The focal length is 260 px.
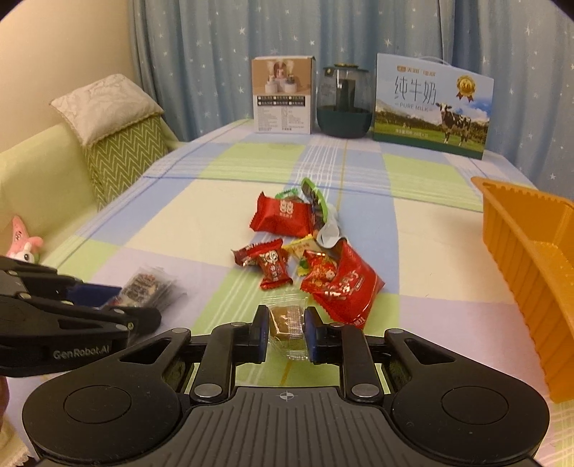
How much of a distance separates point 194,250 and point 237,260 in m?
0.058

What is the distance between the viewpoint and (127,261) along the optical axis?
0.253 meters

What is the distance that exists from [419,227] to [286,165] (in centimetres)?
23.4

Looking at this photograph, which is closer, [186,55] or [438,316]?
[438,316]

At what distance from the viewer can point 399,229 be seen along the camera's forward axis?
279 mm

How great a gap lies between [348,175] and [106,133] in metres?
1.033

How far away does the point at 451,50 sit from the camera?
474 mm

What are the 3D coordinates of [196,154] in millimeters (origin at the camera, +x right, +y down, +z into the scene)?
(-178, -188, 491)

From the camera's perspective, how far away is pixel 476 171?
0.420m

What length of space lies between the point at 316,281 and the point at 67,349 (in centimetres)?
15.6

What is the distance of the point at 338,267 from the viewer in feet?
0.654

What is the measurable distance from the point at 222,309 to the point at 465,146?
0.601 meters

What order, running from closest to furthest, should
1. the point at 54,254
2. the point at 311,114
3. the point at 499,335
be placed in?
the point at 499,335, the point at 54,254, the point at 311,114

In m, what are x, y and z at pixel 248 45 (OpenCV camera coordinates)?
(-0.146, -0.782, 0.814)

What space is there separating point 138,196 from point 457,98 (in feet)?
2.118

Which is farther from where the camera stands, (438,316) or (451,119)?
(451,119)

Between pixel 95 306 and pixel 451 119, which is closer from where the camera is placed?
pixel 95 306

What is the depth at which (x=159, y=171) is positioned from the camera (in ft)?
1.444

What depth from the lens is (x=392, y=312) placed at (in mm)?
195

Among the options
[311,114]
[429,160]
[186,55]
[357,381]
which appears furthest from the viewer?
[186,55]

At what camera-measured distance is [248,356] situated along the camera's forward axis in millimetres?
89

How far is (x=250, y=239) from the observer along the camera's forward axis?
27.5 cm

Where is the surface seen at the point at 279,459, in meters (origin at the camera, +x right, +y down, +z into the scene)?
(-0.001, 0.038, 0.037)
